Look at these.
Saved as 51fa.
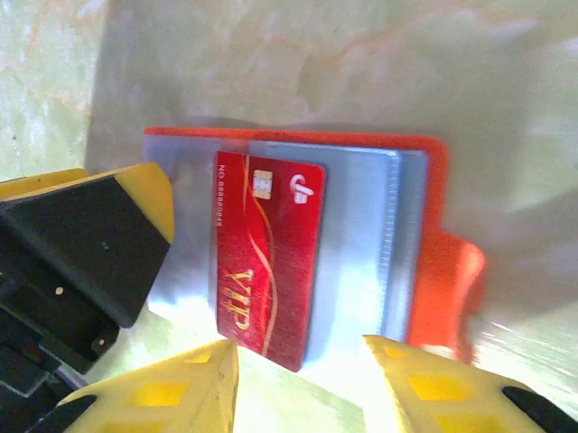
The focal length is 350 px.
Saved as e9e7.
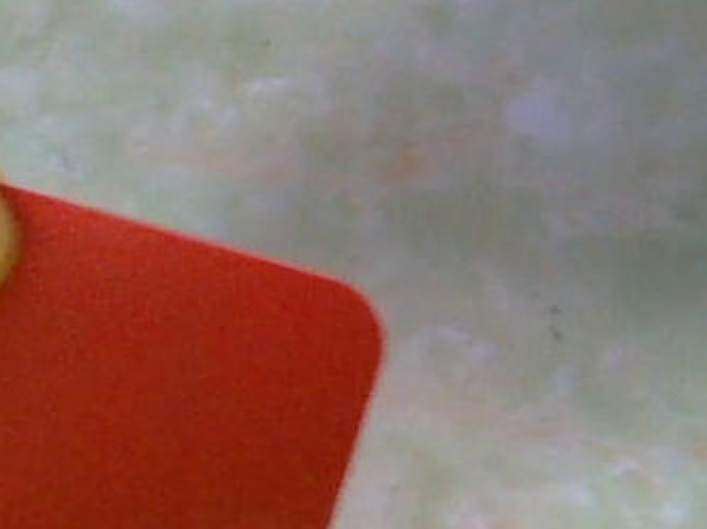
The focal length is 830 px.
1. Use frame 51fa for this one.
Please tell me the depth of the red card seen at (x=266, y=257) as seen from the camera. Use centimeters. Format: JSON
{"result_cm": 14.5}
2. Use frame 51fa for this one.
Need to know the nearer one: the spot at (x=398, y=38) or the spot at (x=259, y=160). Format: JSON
{"result": "spot at (x=398, y=38)"}
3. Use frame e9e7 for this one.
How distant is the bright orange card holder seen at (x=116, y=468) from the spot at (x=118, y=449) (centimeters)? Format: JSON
{"result_cm": 0.2}
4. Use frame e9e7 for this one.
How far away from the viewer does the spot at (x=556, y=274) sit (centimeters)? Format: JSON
{"result_cm": 25.0}
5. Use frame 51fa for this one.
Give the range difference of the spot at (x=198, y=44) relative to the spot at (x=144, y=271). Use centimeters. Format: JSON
{"result_cm": 2.2}
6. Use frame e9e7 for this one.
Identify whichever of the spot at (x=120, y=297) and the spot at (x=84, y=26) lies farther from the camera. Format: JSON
{"result": "spot at (x=84, y=26)"}
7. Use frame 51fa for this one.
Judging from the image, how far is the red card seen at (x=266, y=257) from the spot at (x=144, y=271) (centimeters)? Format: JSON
{"result_cm": 4.9}
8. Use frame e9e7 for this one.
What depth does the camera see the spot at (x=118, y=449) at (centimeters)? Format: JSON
{"result_cm": 8.4}
